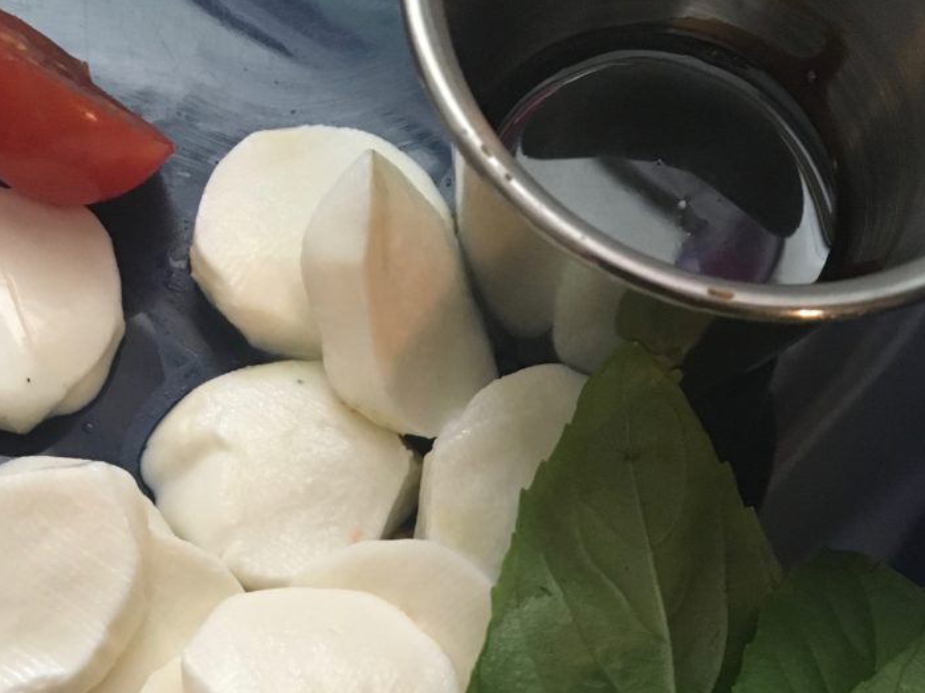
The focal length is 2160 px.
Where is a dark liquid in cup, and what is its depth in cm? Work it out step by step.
Location: (684, 163)
Endpoints: (524, 98), (834, 225)
Span in pixels = √((834 - 524)² + (225 - 98)²) = 335 px
Physical span ≈ 4.1 cm
Distance from the camera = focal length × physical span / span in pixels = 2160 × 4.1 / 335 = 26.4 cm
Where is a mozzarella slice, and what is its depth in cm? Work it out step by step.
Location: (394, 301)
Endpoints: (353, 163), (435, 435)
Span in pixels = √((435 - 353)² + (435 - 163)²) = 284 px
Physical span ≈ 3.4 cm
Distance from the camera = focal length × physical span / span in pixels = 2160 × 3.4 / 284 = 25.9 cm
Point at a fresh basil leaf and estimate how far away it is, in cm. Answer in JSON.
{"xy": [620, 667], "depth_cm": 23.6}
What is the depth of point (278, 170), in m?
0.271
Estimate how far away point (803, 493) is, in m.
0.271
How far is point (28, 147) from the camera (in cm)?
26.0
